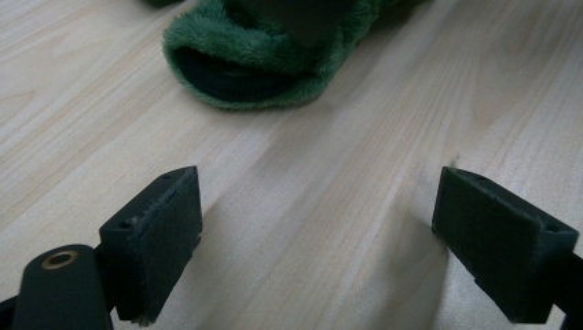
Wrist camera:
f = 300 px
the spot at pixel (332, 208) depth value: 10.6 centimeters
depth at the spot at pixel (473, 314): 9.0 centimeters
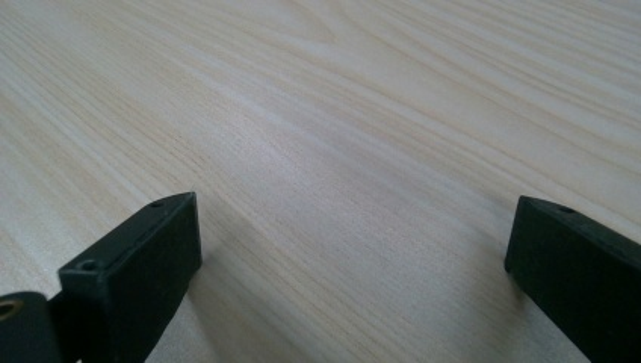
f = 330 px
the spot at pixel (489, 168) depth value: 11.4 centimeters
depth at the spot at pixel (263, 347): 8.9 centimeters
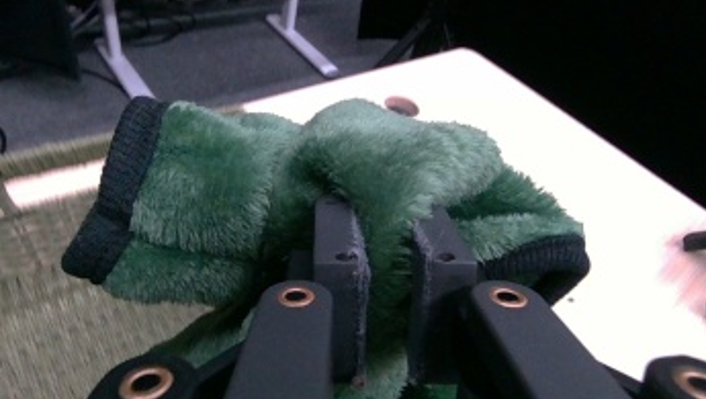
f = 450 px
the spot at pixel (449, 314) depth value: 8.1 centimeters
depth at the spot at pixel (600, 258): 50.0 centimeters
